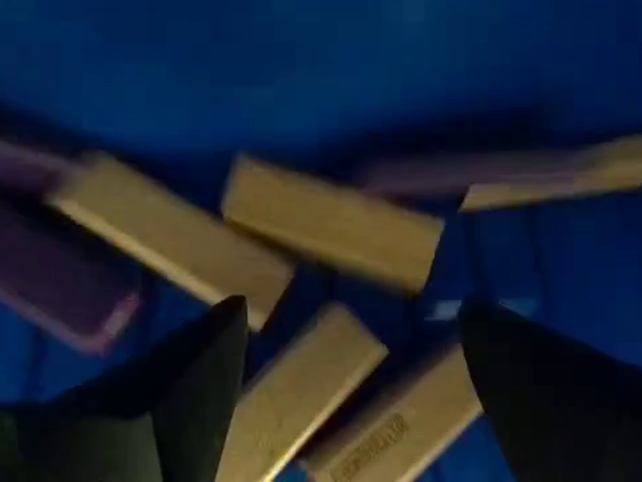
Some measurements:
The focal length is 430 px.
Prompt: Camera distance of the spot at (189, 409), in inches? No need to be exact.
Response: 3

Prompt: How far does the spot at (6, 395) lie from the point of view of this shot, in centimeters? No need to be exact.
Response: 13

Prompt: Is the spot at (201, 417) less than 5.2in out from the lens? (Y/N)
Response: Y

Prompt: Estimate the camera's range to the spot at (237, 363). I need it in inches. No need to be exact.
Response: 4

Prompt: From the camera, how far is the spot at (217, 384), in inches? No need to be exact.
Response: 3

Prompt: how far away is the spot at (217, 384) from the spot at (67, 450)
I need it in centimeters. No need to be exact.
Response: 4

